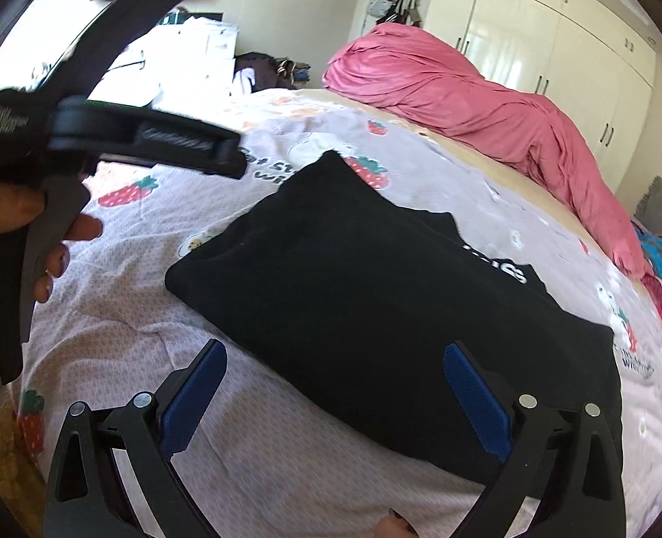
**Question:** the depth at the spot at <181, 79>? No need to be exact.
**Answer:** About 968 millimetres

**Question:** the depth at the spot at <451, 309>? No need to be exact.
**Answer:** About 188 millimetres

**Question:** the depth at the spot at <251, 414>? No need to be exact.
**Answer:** About 117 millimetres

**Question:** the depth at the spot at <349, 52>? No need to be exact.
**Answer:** About 987 millimetres

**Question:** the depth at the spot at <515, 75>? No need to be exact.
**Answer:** About 1456 millimetres

